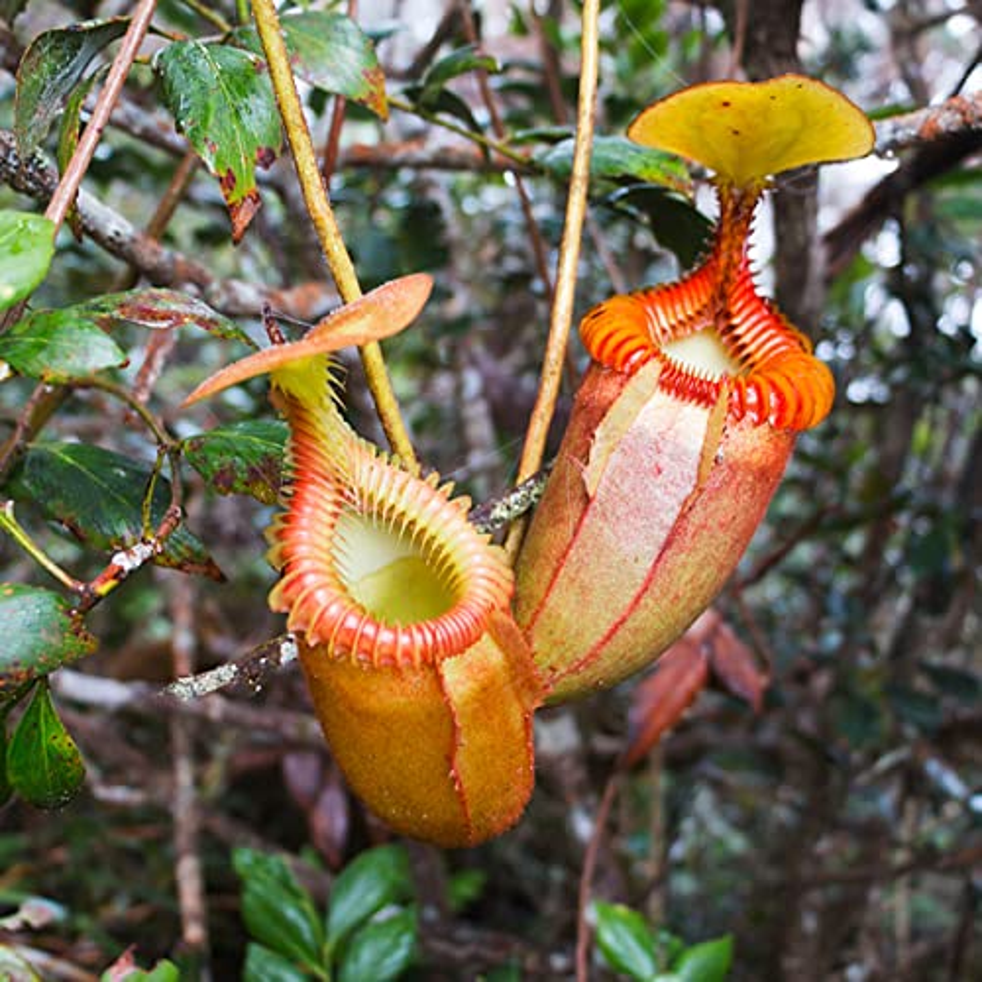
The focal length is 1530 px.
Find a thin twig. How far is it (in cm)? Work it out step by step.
Location: (187, 792)
Edges: (179, 580), (203, 981)
Span in the image = sqrt((203 - 179)^2 + (981 - 580)^2) = 402 px
True span: about 12.9 cm
Distance from the camera = focal length * true span / span in the image = 1530 * 12.9 / 402 = 49.1 cm
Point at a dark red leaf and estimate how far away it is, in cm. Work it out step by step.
Location: (666, 692)
Edges: (625, 766), (704, 615)
Span in the image = sqrt((704 - 625)^2 + (766 - 615)^2) = 170 px
True span: about 5.1 cm
Distance from the camera = focal length * true span / span in the image = 1530 * 5.1 / 170 = 45.9 cm
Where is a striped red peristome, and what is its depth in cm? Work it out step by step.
Location: (743, 336)
Edges: (600, 305), (833, 389)
Span in the image = sqrt((833 - 600)^2 + (389 - 305)^2) = 248 px
True span: about 5.2 cm
Distance from the camera = focal length * true span / span in the image = 1530 * 5.2 / 248 = 32.1 cm
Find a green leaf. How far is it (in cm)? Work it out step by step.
Location: (103, 501)
Edges: (22, 458), (220, 570)
Span in the image = sqrt((220 - 22)^2 + (570 - 458)^2) = 227 px
True span: about 4.7 cm
Distance from the camera = focal length * true span / span in the image = 1530 * 4.7 / 227 = 31.7 cm
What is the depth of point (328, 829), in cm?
51.3
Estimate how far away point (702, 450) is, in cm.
30.4
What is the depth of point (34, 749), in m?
0.279
